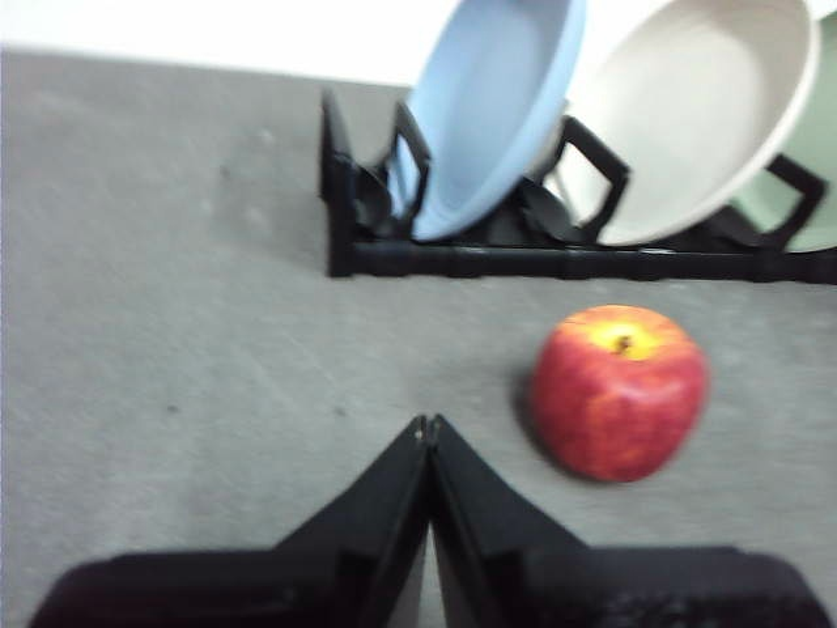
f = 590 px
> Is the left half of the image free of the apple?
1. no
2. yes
2.
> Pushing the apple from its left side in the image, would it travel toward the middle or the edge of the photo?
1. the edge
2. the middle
1.
